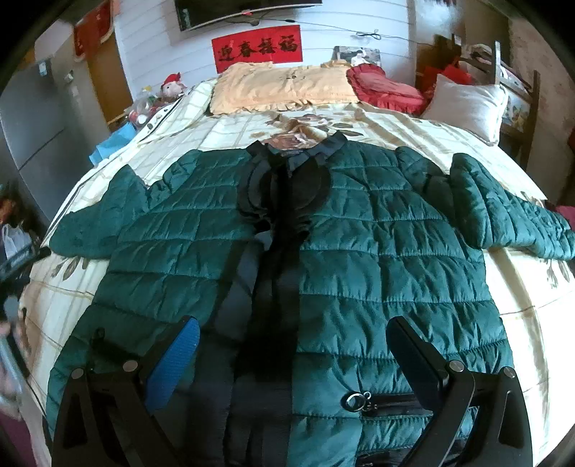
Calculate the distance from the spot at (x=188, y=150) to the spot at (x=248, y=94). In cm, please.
53 cm
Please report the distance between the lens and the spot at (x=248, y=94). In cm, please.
77 cm
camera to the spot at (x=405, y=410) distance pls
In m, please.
0.10 m
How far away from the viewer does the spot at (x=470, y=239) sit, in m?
0.18 m
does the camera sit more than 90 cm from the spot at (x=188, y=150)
No
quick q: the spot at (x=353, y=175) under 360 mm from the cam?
Yes
